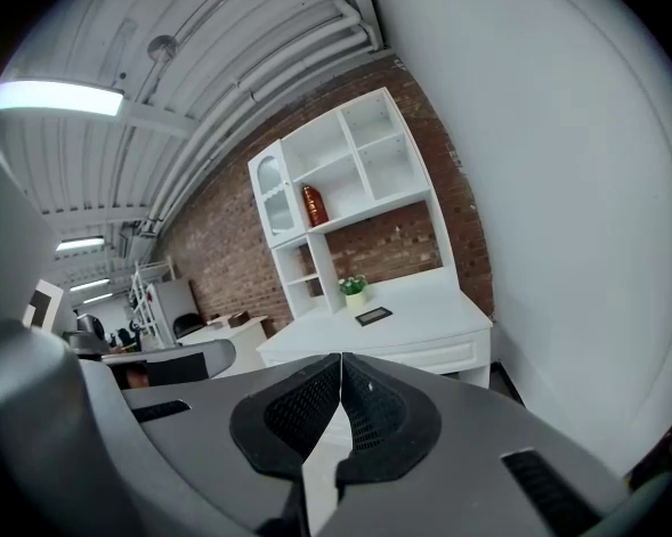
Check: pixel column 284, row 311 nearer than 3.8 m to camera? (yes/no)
yes

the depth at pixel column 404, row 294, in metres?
approximately 0.905 m

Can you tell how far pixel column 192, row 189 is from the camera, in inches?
approximately 70.6 in

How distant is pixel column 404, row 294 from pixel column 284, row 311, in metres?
approximately 1.088 m

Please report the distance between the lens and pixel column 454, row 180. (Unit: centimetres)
approximately 88.2 cm

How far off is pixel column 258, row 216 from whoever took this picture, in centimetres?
approximately 147.6 cm

